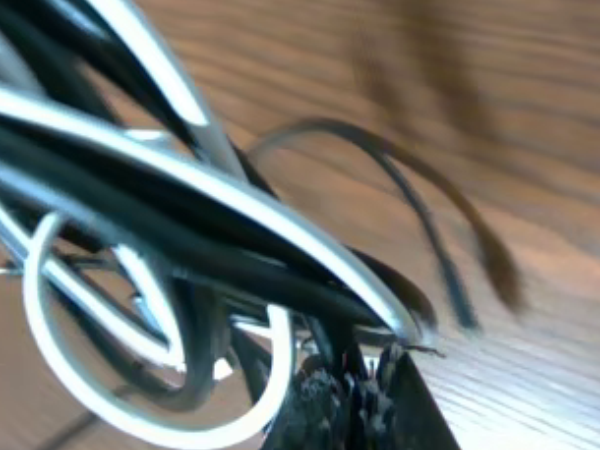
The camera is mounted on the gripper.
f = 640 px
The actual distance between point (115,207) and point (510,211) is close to 19 cm.
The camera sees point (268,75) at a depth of 31 cm.
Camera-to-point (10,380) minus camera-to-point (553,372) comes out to 18 cm.
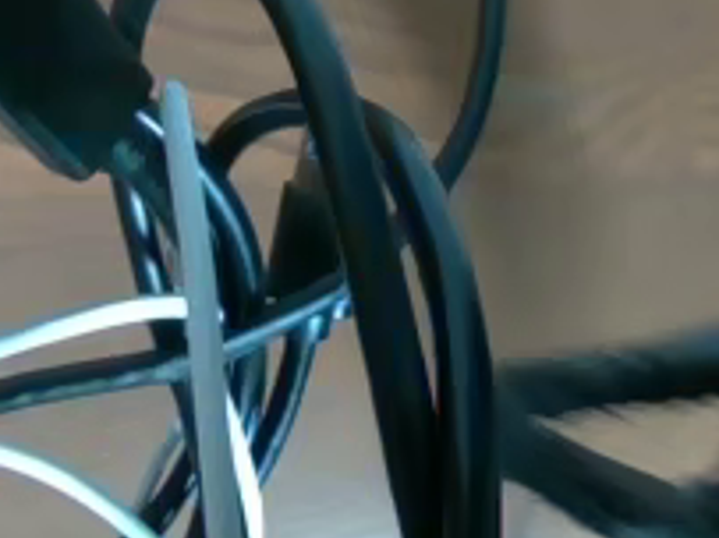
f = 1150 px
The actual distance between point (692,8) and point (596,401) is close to 60 cm.
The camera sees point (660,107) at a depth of 71 cm.
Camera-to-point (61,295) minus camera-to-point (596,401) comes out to 17 cm.
